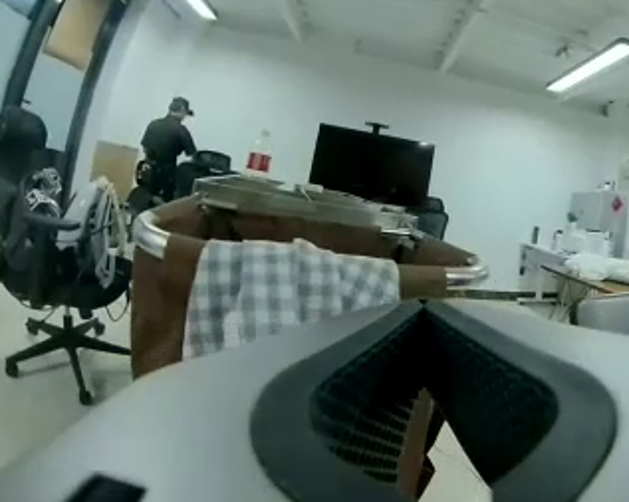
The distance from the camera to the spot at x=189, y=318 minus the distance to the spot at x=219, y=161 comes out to -2.04 metres.
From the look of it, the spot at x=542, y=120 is 2.85 metres from the camera.
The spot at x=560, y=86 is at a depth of 2.06 metres.
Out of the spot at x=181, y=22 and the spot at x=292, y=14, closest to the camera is the spot at x=292, y=14.
